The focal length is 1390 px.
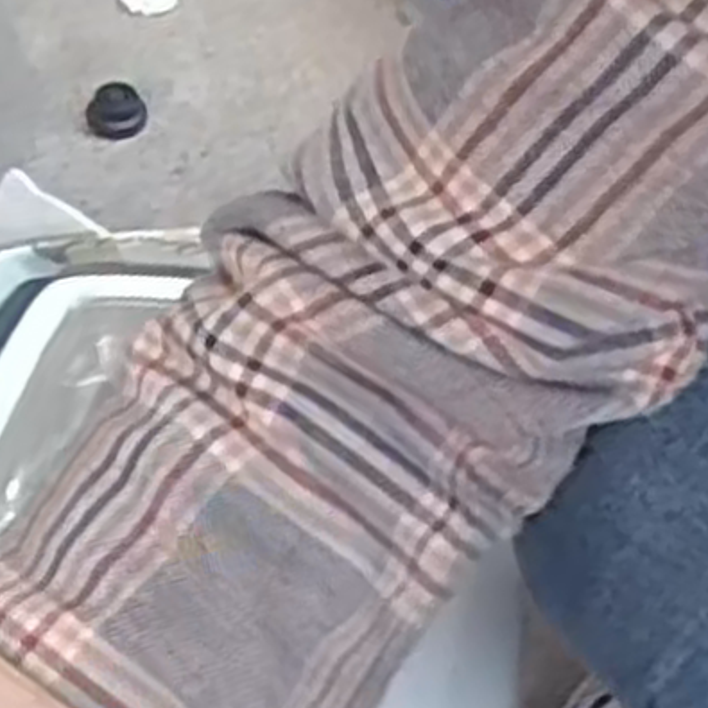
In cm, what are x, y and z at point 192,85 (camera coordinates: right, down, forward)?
(-11.6, -19.4, 98.9)

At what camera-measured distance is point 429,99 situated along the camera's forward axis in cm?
26.0

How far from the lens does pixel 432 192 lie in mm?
266

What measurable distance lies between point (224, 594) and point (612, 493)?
0.088 metres

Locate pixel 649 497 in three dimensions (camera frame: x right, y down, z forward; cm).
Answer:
(6.2, 3.0, 29.6)

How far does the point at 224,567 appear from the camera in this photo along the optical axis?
0.273 m

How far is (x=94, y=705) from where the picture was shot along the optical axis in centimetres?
26.3

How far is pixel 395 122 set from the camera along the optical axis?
272 millimetres

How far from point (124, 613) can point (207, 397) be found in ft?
0.153

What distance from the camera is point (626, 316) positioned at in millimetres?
267

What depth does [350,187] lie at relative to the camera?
277mm

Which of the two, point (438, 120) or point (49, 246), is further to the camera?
point (49, 246)

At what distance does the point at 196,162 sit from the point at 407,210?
680 millimetres

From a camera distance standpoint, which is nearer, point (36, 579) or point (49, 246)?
point (36, 579)

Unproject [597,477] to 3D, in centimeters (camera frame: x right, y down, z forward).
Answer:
(5.3, 2.7, 30.6)

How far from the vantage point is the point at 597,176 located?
246 millimetres

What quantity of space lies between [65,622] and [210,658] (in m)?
0.028

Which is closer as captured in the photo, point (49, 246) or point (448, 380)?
point (448, 380)

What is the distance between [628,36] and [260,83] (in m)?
0.783

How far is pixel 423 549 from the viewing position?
0.977 ft

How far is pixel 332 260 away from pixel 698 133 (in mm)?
80
